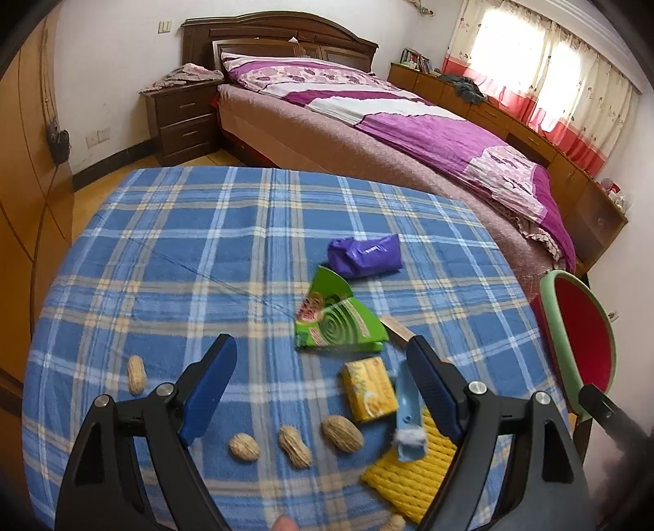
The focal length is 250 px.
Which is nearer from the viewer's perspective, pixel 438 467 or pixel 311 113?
pixel 438 467

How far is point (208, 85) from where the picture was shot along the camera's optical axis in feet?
3.560

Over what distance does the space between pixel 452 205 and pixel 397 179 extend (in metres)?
0.396

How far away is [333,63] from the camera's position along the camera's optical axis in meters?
1.702

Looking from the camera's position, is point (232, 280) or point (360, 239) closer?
point (232, 280)

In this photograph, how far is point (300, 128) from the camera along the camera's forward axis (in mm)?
903

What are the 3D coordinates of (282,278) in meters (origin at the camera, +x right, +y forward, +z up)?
(-0.036, 0.213, -0.007)

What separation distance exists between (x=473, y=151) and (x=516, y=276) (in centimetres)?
61.1

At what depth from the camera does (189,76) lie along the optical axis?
3.300 ft

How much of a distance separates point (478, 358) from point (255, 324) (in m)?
0.203

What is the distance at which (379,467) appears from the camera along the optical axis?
0.118 m

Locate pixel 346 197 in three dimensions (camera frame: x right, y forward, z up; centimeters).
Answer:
(2.8, 31.4, 9.3)

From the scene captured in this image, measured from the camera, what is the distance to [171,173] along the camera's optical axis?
0.946ft

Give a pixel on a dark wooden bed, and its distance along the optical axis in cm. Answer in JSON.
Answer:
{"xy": [366, 139], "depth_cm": 78.8}

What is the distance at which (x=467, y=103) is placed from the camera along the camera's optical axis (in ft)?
6.859

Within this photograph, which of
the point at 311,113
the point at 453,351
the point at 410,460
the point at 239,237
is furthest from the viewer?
the point at 311,113

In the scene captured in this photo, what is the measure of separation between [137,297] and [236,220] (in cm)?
12.7

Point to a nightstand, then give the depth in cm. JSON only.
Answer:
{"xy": [184, 114], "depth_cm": 110.9}

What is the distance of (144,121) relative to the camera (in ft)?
3.767
